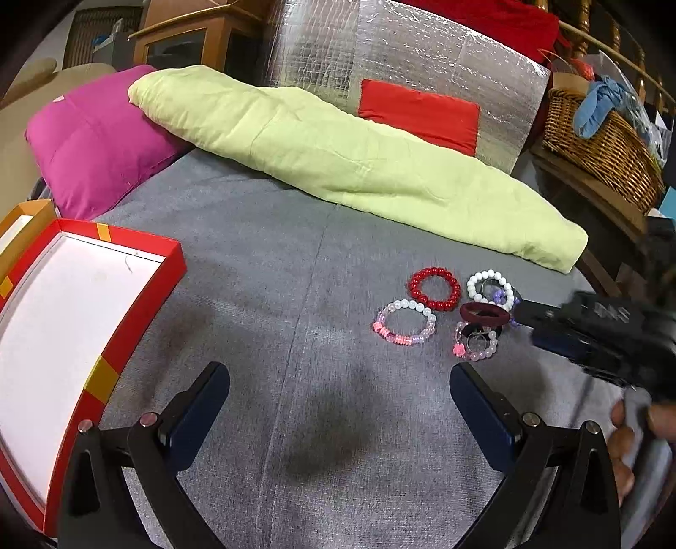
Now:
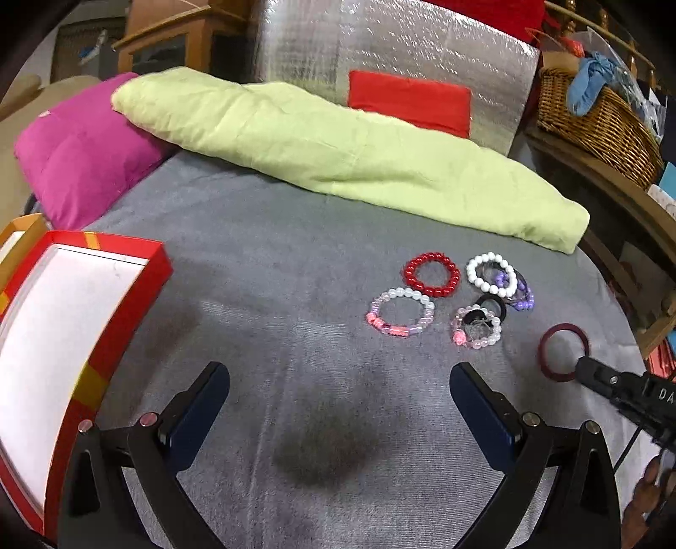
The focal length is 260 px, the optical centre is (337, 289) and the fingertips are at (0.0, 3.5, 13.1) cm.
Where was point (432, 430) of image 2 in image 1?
[430, 433]
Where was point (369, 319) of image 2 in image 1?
[376, 328]
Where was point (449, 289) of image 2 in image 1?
[450, 304]
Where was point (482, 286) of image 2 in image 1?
[481, 301]
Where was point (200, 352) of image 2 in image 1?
[210, 352]
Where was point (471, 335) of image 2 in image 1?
[469, 348]
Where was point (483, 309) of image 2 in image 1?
[481, 323]
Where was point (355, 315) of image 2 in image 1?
[362, 323]
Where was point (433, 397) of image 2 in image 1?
[432, 402]
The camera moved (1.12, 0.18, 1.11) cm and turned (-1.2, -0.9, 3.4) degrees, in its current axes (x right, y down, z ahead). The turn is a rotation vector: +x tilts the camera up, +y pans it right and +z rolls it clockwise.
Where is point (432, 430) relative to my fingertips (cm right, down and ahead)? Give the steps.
Same point in image 1: (430, 433)
Lens distortion: too large to triangulate
Estimated depth: about 13.7 cm
Right of the camera: about 5.9 cm
Down from the camera: about 8.8 cm
From the fingertips = (right, down, depth) - fingertips = (5.9, 8.8, 13.7) - (0.0, 3.5, 13.1) = (5.9, 5.3, 0.6) cm
Between the fingers? no
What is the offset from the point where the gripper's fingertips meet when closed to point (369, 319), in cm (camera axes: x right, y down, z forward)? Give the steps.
Same point in image 1: (376, 328)
Lens distortion: small
Corrected for the turn = (376, 328) rotated by (1.2, 0.9, -3.4) degrees = (382, 320)
Disparity in x = 382 - 369 = 13 px
Pixels from centre = 382 - 337 = 45 px
Depth = (focal length * move right - pixels from centre * move ahead) / disparity = (260 * 1.12 - 45 * 1.11) / 13 = (291.2 - 49.95) / 13 = 241.25 / 13 = 18.6 cm
Right of the camera = (x - centre x) * depth / focal length = (369 - 337) * 18.6 / 260 = 2.3 cm
Down from the camera = (y - centre y) * depth / focal length = (319 - 289) * 18.6 / 260 = 2.1 cm
From the fingertips = (right, down, depth) - fingertips = (2.3, 2.1, 18.6) - (0.0, 3.5, 13.1) = (2.3, -1.4, 5.5) cm
Between the fingers? no
